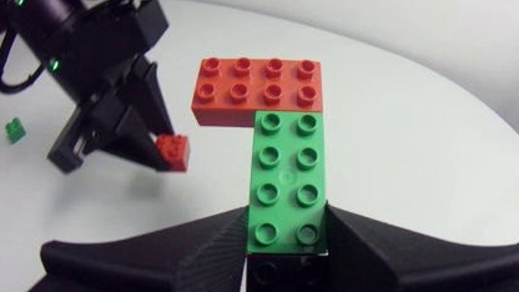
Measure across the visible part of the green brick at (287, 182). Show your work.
Physical size ≈ 3.1 cm
Endpoints: (251, 182), (323, 182)
Size in pixels = 323 − 251 = 72 px
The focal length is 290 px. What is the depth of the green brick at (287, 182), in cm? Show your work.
Distance = focal length × physical size ÷ size in pixels = 290 × 3.1 ÷ 72 = 12.5 cm
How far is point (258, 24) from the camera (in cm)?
65.9
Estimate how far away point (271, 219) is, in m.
0.11
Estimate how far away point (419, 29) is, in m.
0.63
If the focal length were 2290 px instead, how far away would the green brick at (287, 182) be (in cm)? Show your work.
Distance = focal length × physical size ÷ size in pixels = 2290 × 3.1 ÷ 72 = 98.6 cm
